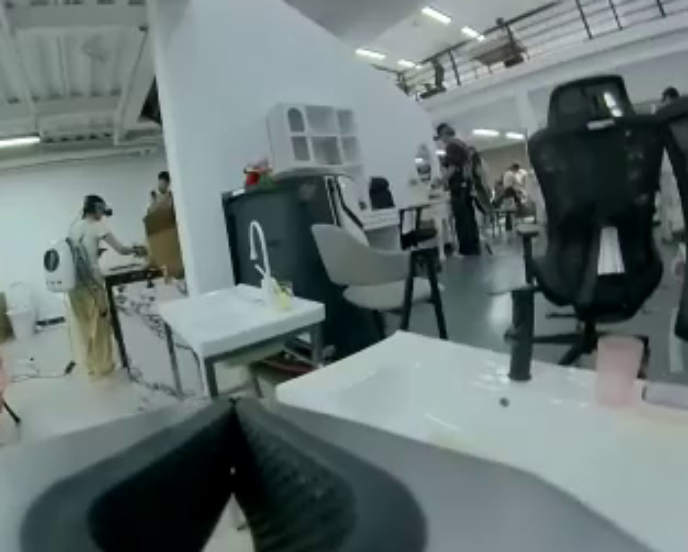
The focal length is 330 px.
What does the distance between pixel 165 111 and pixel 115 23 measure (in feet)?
3.086

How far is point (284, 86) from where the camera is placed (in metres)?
3.031

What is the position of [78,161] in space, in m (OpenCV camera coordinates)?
(-3.657, -1.597, 3.443)

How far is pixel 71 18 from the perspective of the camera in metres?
1.305

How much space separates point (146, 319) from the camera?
1.799 meters

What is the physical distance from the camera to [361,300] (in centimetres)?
150.7

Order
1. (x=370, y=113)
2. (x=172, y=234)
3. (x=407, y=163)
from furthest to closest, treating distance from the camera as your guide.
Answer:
1. (x=407, y=163)
2. (x=370, y=113)
3. (x=172, y=234)

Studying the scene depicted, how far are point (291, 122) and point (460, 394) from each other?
112.30 inches

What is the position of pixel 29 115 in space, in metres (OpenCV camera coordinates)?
(-3.249, -1.714, 2.199)

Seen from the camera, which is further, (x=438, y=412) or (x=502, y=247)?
(x=502, y=247)

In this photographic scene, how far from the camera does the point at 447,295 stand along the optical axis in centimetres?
285.6

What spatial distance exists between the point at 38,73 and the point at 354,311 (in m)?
3.438

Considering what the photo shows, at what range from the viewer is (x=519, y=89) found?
5070mm

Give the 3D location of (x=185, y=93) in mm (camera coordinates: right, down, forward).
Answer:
(-869, -1072, 1585)

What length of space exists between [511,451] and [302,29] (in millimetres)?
4096

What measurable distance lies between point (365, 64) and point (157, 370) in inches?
165.00

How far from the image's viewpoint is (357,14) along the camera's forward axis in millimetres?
6108

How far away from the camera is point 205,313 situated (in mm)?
1268

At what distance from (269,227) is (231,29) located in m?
2.404

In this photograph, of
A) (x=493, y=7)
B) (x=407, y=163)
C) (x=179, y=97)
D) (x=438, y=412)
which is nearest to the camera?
(x=438, y=412)

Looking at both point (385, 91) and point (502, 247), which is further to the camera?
point (502, 247)

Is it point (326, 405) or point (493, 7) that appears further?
point (493, 7)

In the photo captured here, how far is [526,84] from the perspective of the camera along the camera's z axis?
497.6cm
